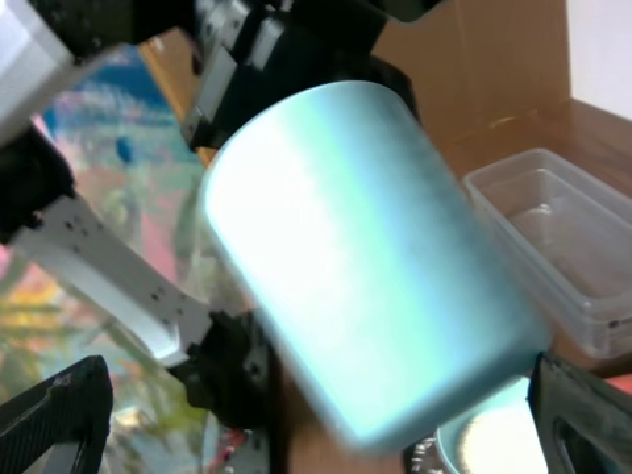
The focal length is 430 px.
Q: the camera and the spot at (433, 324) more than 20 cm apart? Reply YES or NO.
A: NO
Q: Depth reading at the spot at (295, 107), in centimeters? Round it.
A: About 11 cm.
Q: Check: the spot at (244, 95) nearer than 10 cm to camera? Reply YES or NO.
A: NO
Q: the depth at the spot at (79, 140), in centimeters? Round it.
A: Estimated at 93 cm.
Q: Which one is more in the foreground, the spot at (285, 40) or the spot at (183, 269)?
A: The closer one is the spot at (285, 40).
